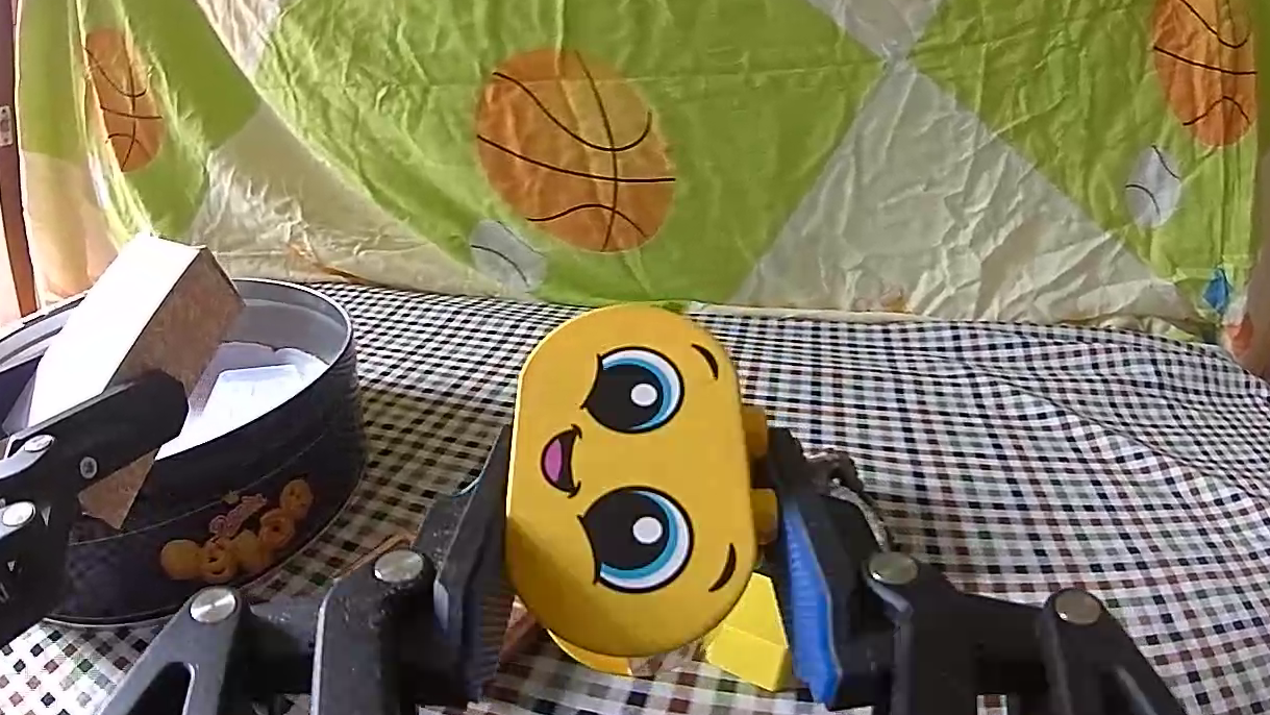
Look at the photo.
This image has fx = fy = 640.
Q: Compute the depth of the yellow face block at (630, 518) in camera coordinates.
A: It's about 9.0 cm away.
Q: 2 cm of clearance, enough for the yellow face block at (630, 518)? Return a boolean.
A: False
